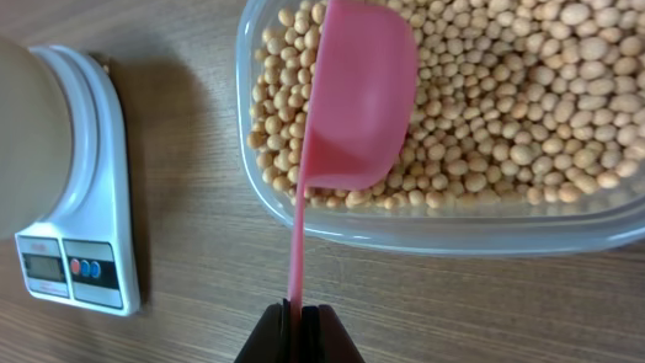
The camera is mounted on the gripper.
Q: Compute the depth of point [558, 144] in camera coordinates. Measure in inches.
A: 5.9 in.
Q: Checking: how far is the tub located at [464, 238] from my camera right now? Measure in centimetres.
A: 13.8 cm.
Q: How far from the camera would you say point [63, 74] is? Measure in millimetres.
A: 280 mm.
